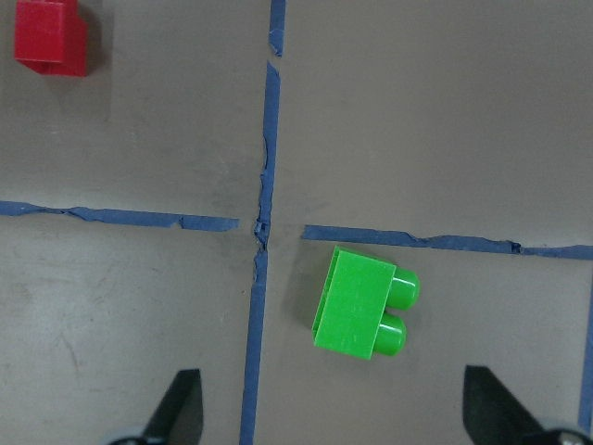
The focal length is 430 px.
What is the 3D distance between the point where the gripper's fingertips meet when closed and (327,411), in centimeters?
16.5

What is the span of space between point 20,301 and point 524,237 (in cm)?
36.1

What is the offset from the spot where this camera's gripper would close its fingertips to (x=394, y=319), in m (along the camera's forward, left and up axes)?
(0.122, -0.050, -0.006)

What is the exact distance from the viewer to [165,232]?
0.302m

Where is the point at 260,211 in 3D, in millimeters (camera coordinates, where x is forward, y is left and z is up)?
(301, 29, 5)

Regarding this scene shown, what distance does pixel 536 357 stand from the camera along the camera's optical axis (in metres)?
0.304

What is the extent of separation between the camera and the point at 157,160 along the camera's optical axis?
30.0cm

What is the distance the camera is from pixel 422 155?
0.300m

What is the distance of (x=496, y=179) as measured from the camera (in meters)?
0.301

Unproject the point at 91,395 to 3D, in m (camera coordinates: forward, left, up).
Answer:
(0.306, 0.151, -0.126)

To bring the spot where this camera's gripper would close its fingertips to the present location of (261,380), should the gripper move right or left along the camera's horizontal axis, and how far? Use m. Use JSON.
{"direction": "left", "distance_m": 0.040}

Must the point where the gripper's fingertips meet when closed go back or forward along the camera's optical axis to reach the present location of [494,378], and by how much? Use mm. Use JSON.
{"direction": "back", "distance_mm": 26}

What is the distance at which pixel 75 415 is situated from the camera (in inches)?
12.05

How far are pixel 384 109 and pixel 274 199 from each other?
99mm

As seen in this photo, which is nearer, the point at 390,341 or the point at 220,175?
the point at 390,341

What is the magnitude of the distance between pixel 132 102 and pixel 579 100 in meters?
0.314

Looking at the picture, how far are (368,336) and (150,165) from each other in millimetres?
188

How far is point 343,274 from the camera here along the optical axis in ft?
0.884

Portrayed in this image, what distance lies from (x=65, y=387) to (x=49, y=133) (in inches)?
7.16

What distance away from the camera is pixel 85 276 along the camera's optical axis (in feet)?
0.995

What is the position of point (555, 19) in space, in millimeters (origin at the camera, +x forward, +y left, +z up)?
(298, -177, 140)

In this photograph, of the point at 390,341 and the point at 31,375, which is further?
the point at 31,375

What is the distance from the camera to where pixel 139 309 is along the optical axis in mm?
304

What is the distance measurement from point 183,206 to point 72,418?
17.3 centimetres

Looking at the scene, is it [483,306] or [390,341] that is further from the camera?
[483,306]
